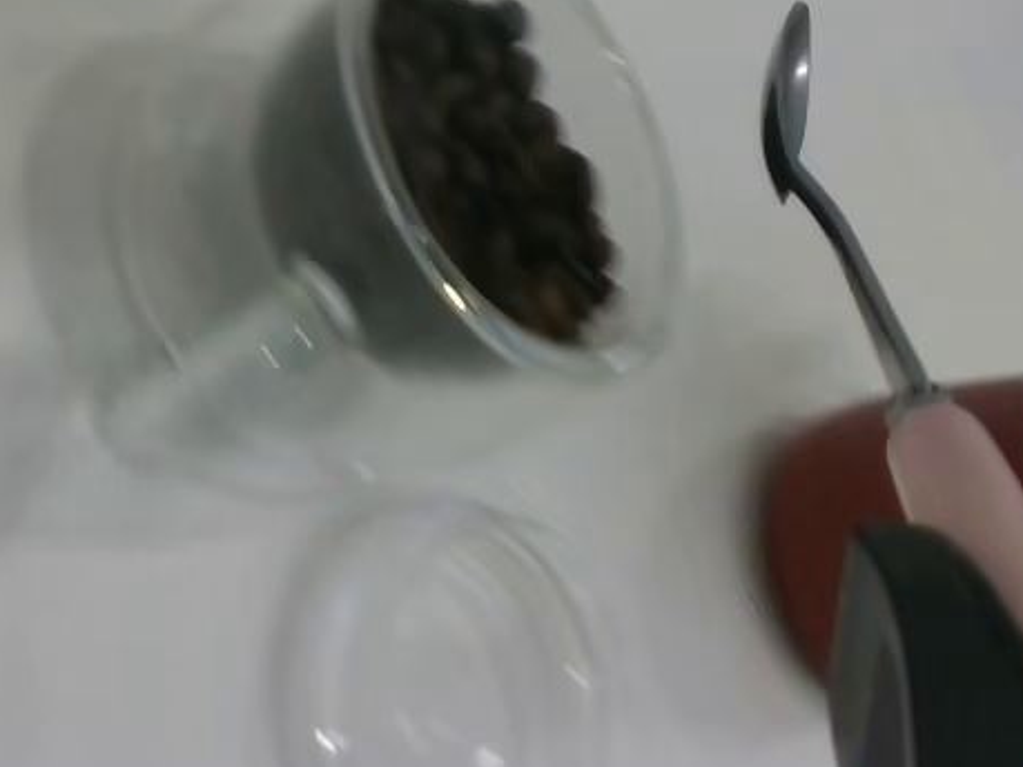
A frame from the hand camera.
**Set the gripper width for the handle at pixel (239, 380): how wide is it? Measure in cm. Roughly is fine. Say it as you would aloud.**
two centimetres

**how far away is the spoon at pixel (997, 529) from the camera in this shot
Measure in cm. Roughly is fine. Say it as you would aloud.**
twelve centimetres

